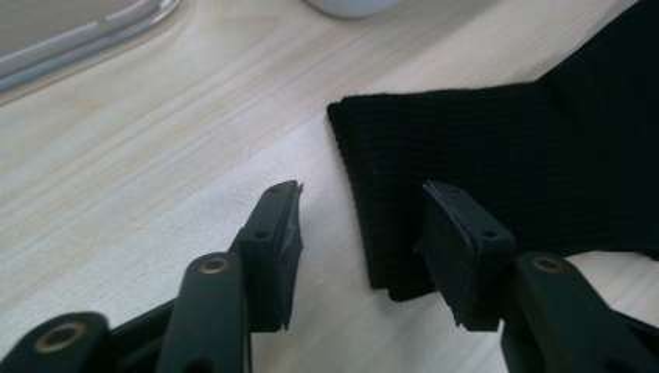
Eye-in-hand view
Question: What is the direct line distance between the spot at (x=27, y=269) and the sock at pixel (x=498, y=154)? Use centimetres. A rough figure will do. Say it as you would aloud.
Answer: seventeen centimetres

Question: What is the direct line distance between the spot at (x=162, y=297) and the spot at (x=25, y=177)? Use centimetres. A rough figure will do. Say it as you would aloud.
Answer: six centimetres

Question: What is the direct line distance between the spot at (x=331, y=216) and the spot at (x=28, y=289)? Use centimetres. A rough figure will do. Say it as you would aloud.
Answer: ten centimetres

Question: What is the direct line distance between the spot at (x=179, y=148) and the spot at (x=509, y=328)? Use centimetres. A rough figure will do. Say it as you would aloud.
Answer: twelve centimetres

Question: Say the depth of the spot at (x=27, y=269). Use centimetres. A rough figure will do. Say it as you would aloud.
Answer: eleven centimetres

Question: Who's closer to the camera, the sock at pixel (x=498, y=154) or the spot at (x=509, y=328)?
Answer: the spot at (x=509, y=328)

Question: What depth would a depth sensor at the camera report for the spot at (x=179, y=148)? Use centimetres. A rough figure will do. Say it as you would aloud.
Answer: thirteen centimetres

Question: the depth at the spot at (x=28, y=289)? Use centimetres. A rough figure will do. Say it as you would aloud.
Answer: ten centimetres

